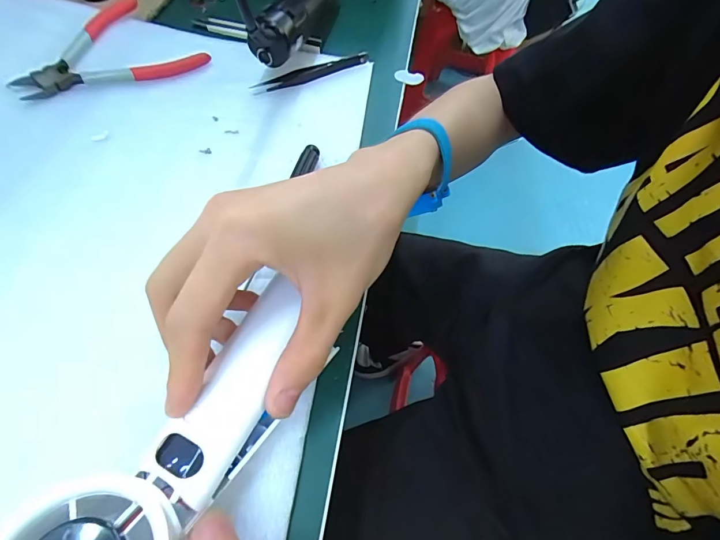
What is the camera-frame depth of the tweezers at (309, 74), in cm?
34.7
